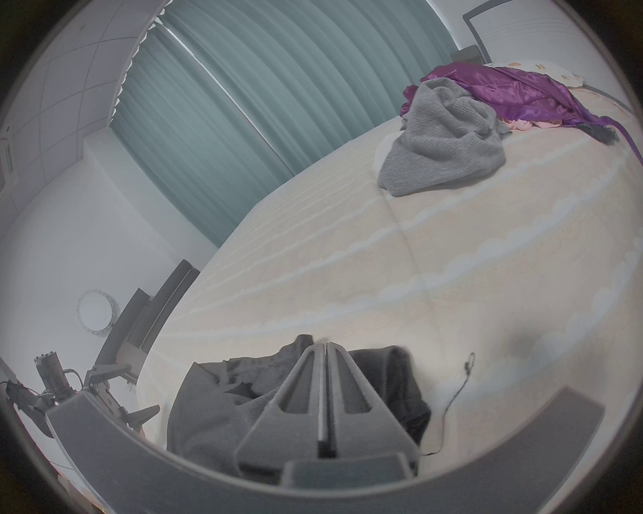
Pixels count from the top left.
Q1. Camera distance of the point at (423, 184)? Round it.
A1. 0.18 m.

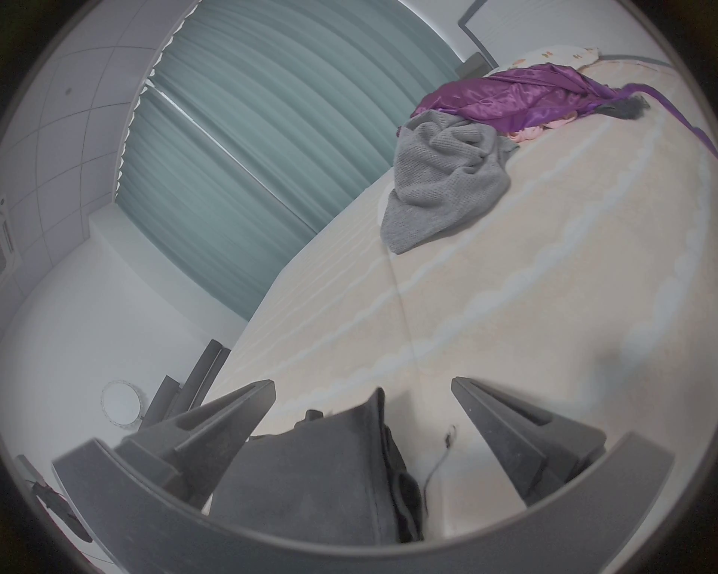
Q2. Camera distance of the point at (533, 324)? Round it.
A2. 0.08 m.

